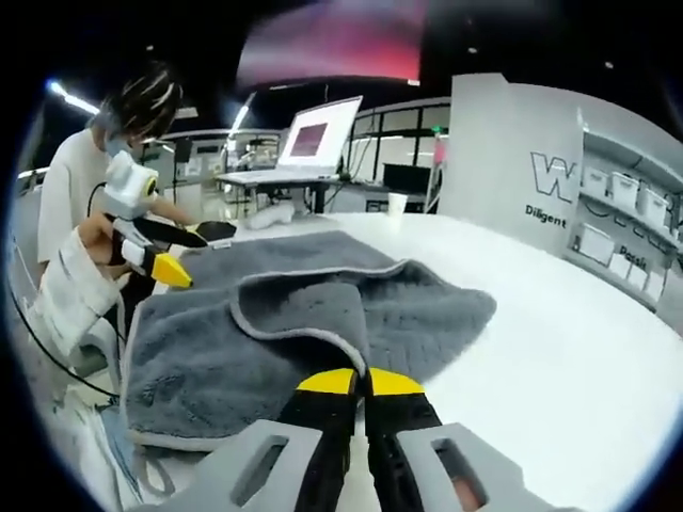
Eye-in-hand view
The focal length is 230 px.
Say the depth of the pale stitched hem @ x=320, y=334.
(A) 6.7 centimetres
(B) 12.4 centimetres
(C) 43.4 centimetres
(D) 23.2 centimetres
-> (B) 12.4 centimetres
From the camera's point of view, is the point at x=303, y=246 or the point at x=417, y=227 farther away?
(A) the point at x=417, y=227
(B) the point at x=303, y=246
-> (A) the point at x=417, y=227
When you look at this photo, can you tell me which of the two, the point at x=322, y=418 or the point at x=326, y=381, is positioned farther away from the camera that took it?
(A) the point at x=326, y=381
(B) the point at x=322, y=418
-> (A) the point at x=326, y=381
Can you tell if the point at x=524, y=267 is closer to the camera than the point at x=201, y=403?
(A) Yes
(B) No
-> (B) No
